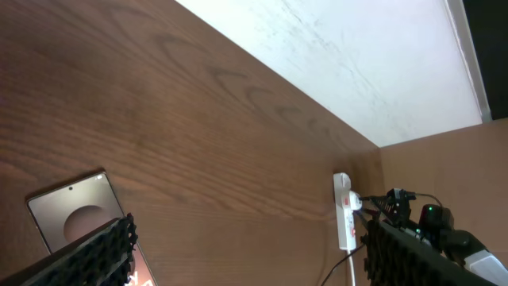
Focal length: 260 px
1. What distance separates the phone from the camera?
about 11.2 inches
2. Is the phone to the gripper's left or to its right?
left
